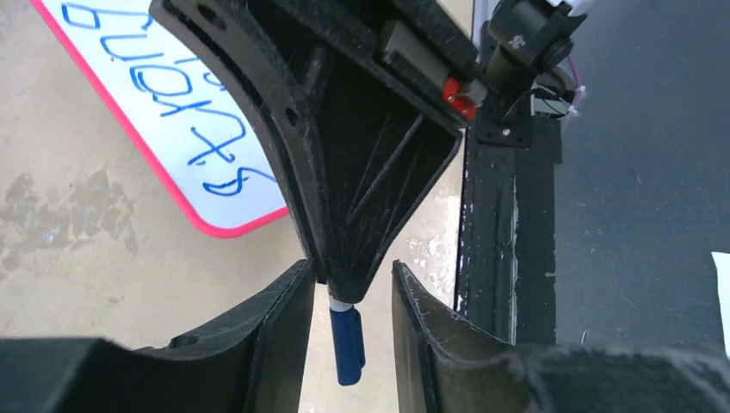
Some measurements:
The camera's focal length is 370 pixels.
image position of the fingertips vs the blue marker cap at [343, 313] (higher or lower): Higher.
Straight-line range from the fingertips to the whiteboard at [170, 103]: 0.243 meters.
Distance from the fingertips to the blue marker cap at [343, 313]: 0.022 meters.
